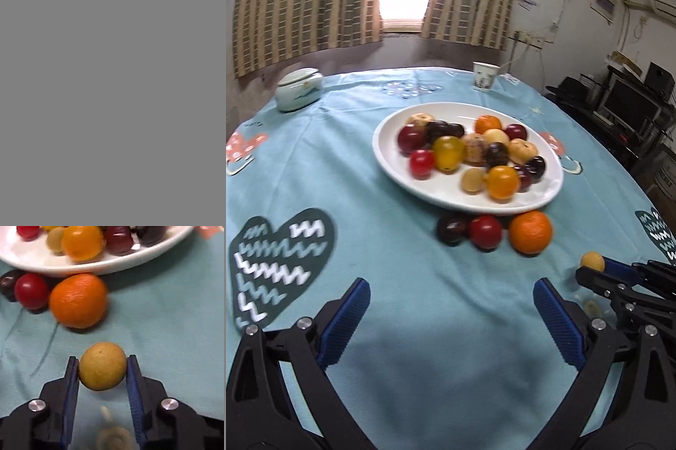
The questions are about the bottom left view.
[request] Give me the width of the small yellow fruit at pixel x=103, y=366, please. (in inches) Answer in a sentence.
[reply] The physical width of the small yellow fruit at pixel x=103, y=366 comes out to 1 in.
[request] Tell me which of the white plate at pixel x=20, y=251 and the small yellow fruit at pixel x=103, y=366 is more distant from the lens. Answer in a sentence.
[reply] Checking the white plate at pixel x=20, y=251 against the small yellow fruit at pixel x=103, y=366, the farther from the camera turns out to be the white plate.
